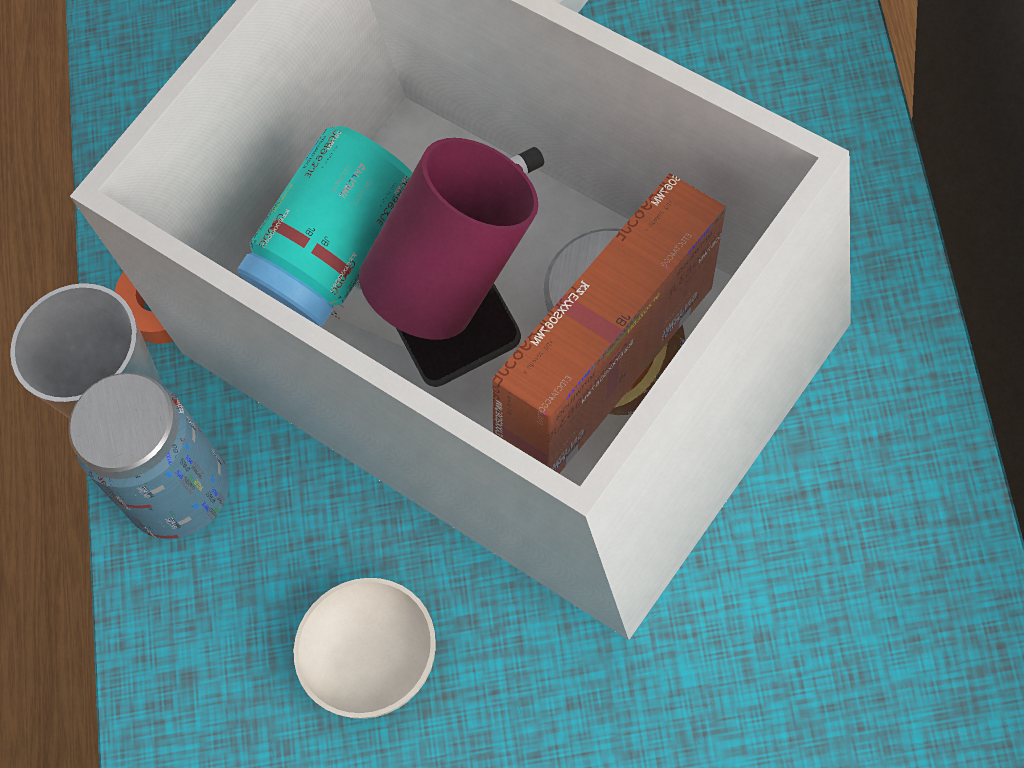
i need the depth for the jar at column 325, row 223
Answer: Its depth is about 1.22 m.
Is it the box at column 609, row 325 or pixel column 633, row 30 that's closer to the camera?
Answer: The box at column 609, row 325, by the look of it.
From this vantage point, how far off is the mug at column 446, row 247?
Answer: The camera is 1.15 m from the mug at column 446, row 247.
depth from camera for pixel column 198, row 679
Answer: 1.28 m.
Tell me how far into the scene pixel column 340, row 555 sits, measured from the camera.
Answer: 1.30 m from the camera.
Estimate how far from the lens pixel column 643, row 185 is.
Answer: 1.30 m.
